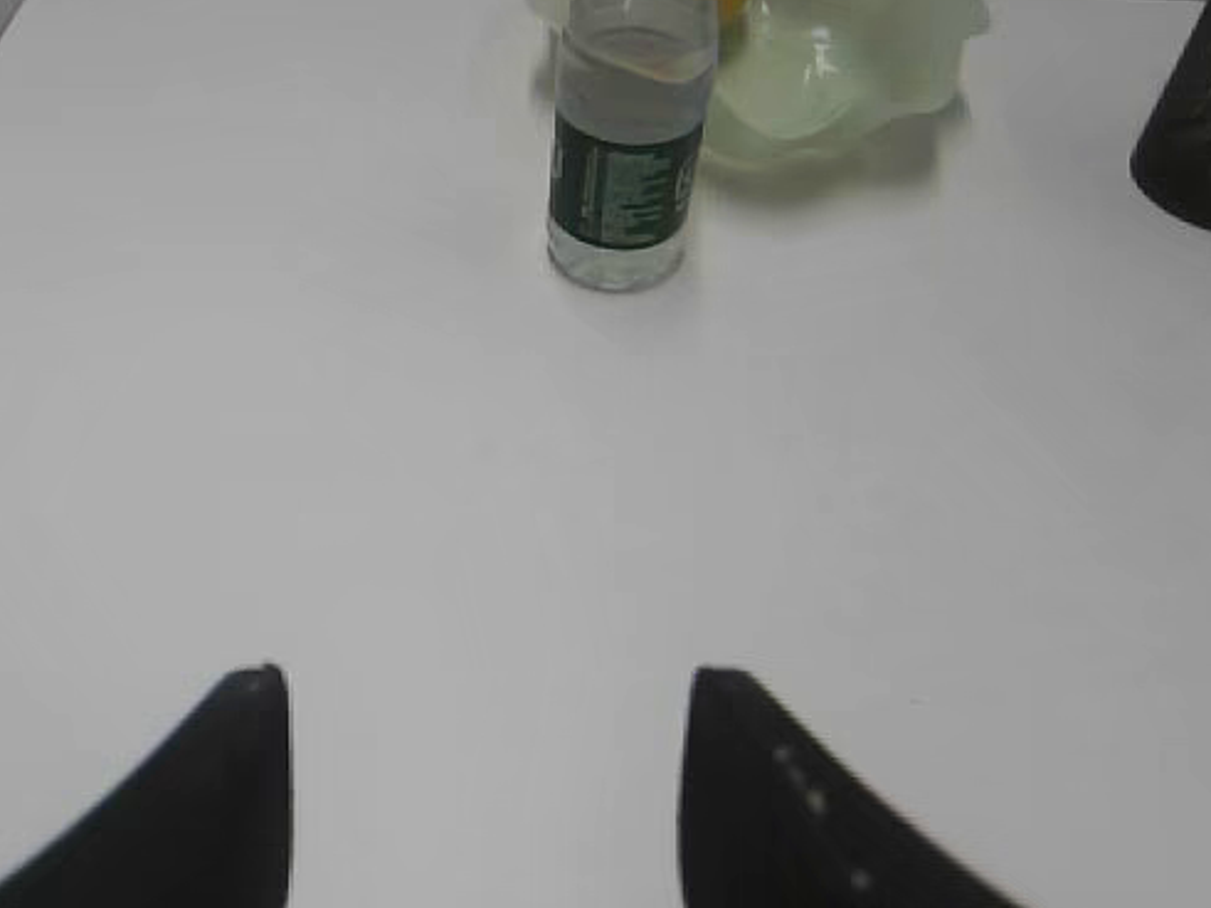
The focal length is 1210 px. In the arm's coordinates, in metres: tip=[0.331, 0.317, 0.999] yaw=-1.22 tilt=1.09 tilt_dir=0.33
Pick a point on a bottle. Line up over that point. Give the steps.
Bottle: pixel (640, 40)
Going straight down, the gripper lands: below the picture
Error right in the picture: about 0.066 m
Error up in the picture: about 0.338 m
Picture right, in the arm's axes = (cos(yaw), sin(yaw)) = (cos(-1.22), sin(-1.22)) = (0.344, -0.939)
Picture up, in the arm's axes = (-sin(yaw), cos(yaw)) = (0.939, 0.344)
Move = error right * picture right + error up * picture up = 0.066 * (0.344, -0.939) + 0.338 * (0.939, 0.344) = (0.340, 0.054) m
Target = tip + move = (0.331, 0.317) + (0.340, 0.054) = (0.671, 0.371) m
Length of the move = sqrt(0.340^2 + 0.054^2) = 0.344 m
Lined up already (within 0.02 m)? 0.344 >= 0.02, so no
